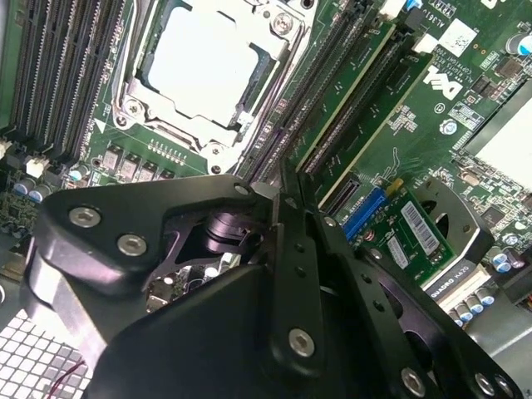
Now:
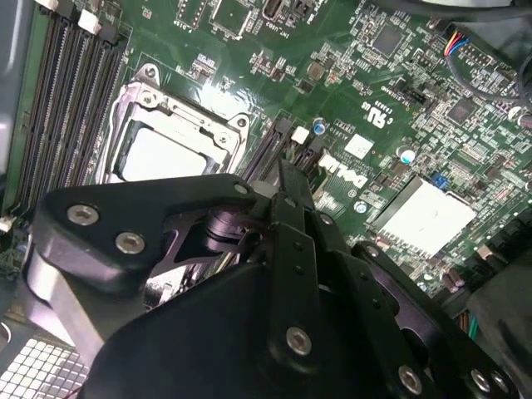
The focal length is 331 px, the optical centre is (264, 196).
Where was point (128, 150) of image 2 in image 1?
[155, 47]
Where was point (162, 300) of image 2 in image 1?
hidden
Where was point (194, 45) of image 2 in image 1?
out of view
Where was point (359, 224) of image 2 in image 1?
[444, 153]
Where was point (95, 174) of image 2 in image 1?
[111, 85]
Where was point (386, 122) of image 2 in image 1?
[500, 0]
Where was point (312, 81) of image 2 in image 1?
out of view
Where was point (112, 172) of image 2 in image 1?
[134, 78]
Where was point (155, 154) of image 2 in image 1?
[191, 47]
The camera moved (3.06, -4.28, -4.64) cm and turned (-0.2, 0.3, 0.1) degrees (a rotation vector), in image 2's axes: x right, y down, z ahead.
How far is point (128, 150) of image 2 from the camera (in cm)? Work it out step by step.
Match in image 1: (155, 47)
Lens distortion: small
Without the rotation = (155, 47) rotated by (0.2, -0.3, -0.1) degrees = (153, 46)
Shift in y = 46 - 150 = -104 px
Pixels from centre = 46 - 196 = -150 px
Depth = (focal length × move down - pixels from centre × move ahead) / shift = (331 × (-4.28) - (-150) × (-4.64)) / (-104) = (-1416.68 - 696) / (-104) = -2112.68 / (-104) = 20.3 cm
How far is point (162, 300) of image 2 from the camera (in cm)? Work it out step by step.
Match in image 1: hidden, so can't triangulate
Depth ≈ 26.6 cm
